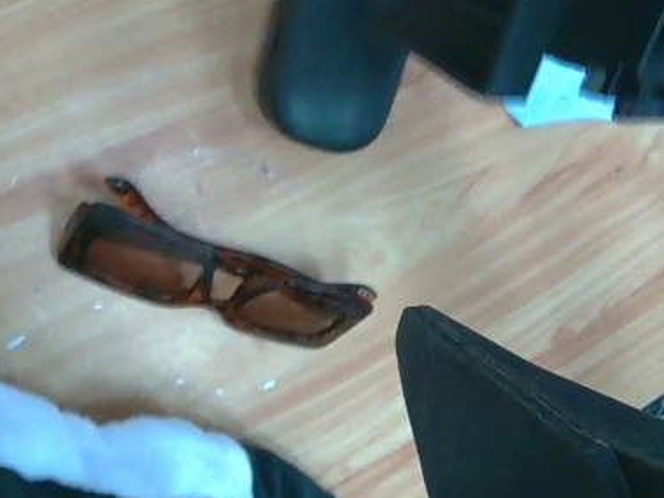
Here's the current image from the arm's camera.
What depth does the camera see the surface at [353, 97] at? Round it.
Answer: 34 centimetres.
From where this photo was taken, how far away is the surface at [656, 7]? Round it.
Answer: 24 centimetres.
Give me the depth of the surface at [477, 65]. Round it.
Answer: 26 centimetres.
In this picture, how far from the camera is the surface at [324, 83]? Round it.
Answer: 33 centimetres.
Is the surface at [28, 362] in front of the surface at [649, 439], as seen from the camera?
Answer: No.
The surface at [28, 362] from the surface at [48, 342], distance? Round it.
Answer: 1 centimetre.
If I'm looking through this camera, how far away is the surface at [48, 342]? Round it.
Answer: 31 centimetres.
